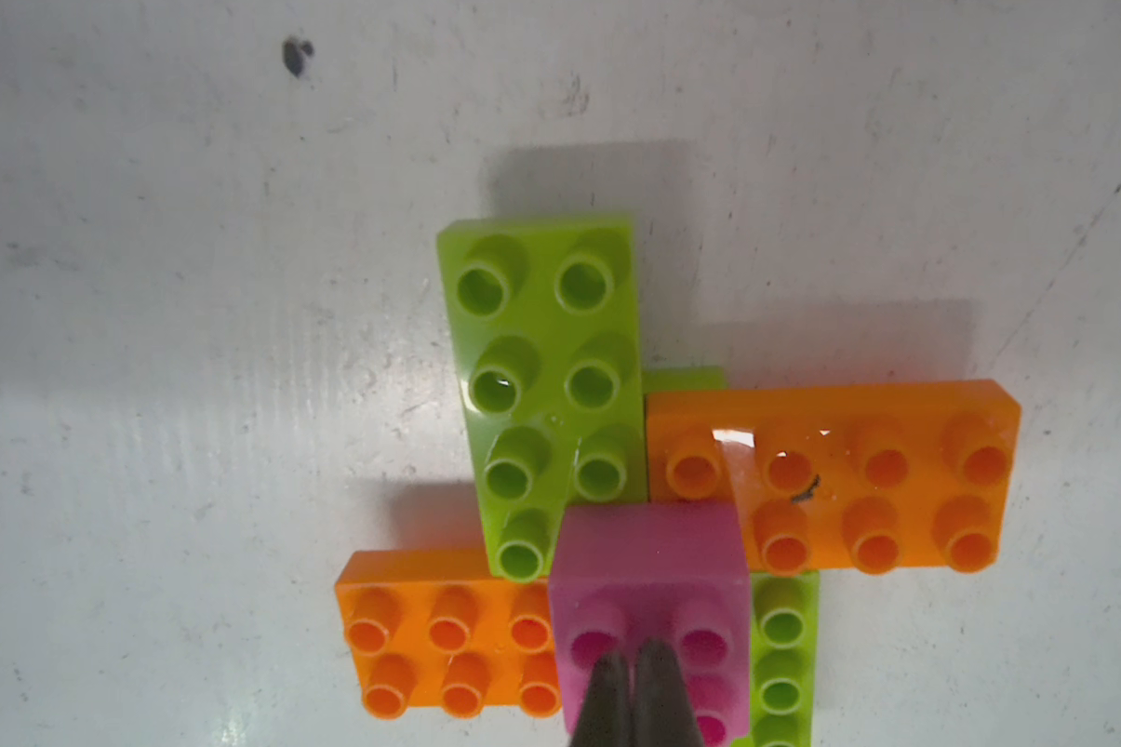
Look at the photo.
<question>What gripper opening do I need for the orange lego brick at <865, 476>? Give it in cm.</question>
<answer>Around 3.1 cm</answer>
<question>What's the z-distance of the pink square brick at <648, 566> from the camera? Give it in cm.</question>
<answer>Around 9.7 cm</answer>
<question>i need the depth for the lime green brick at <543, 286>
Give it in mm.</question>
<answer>Around 101 mm</answer>
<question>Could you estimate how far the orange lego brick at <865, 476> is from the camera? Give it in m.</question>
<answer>Around 0.108 m</answer>
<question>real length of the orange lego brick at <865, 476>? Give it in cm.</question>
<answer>Around 6.1 cm</answer>
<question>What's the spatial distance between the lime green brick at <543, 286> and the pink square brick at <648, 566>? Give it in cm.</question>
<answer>Around 4.4 cm</answer>
